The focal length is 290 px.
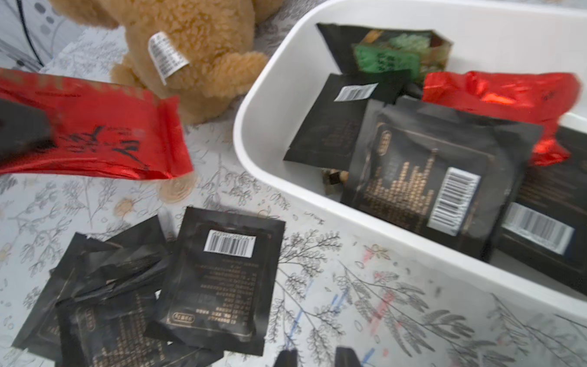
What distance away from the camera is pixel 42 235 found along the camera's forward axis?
0.30 meters

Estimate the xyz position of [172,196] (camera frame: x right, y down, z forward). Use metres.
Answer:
(-0.110, 0.012, 0.277)

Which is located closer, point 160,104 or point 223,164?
point 160,104

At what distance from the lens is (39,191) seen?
333mm

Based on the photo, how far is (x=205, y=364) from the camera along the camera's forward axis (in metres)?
0.19

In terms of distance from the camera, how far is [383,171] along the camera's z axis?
7.12 inches

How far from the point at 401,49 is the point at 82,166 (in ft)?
0.66

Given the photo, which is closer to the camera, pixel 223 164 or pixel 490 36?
pixel 490 36

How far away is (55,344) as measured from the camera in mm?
208

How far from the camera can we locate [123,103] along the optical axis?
0.571ft

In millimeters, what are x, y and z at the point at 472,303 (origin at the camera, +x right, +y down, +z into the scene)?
(109, 68, 166)

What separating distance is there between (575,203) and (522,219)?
1.21 inches

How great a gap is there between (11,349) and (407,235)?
1.058 feet

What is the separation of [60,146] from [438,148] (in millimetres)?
197

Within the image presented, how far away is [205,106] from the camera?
0.27 metres

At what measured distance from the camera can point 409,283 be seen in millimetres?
182

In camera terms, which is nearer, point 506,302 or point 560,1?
point 506,302

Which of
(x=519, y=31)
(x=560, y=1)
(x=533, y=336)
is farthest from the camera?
(x=560, y=1)

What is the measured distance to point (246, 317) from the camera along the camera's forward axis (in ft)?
0.66

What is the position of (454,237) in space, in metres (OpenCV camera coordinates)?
(0.095, 0.030, 0.163)

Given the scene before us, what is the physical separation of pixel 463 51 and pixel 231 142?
207 millimetres

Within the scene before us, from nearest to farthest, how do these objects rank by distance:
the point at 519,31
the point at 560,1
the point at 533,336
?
the point at 533,336 < the point at 519,31 < the point at 560,1

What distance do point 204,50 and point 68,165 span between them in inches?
4.78
